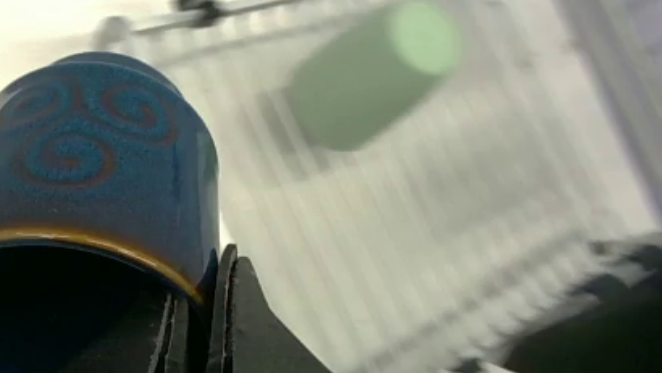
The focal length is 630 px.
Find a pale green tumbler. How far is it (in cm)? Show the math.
Location: (385, 63)
Endpoints: (348, 30), (407, 112)
Span in the image = sqrt((407 - 348)^2 + (112 - 30)^2) = 101 px
Physical span ≈ 6.6 cm
Depth = focal length * physical span / span in the image = 630 * 6.6 / 101 = 41.2 cm
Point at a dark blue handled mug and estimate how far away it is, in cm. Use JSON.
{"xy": [76, 210], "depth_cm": 11.4}
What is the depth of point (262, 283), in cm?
46.3
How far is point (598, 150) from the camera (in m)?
0.664
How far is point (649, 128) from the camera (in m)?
0.699
